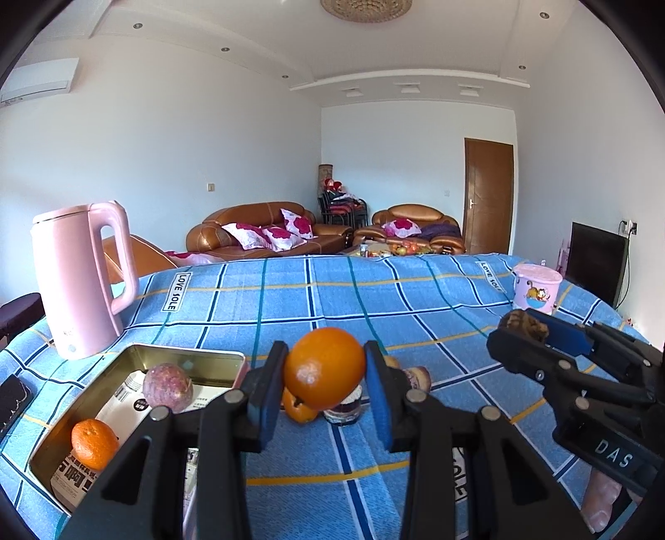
> Determine the additional camera distance of the spot at <309, 155> over the spot at <189, 281>. Use m.
3.61m
> Identify whichever of the spot at <252, 243> and the spot at <273, 121> lies farther from the camera.
The spot at <273, 121>
> I'm trying to figure out how much farther back the spot at <229, 122> is than the spot at <284, 420>. Any idea in m?
2.26m
> Camera distance of the spot at <454, 294> in m?
0.43m
> How far would I have to move to get from the spot at <454, 294> to the spot at <229, 122> in a straight line in m?
3.15m
> So how far is the spot at <273, 121> from the spot at <309, 155> in m?
1.05m
